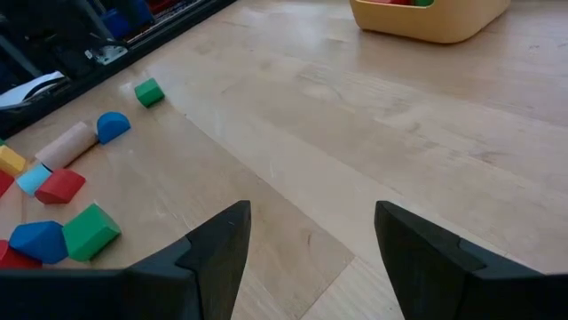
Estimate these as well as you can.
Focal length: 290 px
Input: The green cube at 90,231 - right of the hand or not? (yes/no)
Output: no
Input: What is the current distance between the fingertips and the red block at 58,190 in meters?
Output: 0.290
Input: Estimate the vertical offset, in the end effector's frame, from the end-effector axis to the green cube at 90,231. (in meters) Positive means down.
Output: 0.067
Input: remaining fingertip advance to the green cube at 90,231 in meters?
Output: 0.083
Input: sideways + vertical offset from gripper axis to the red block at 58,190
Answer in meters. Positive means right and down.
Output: -0.233, 0.070
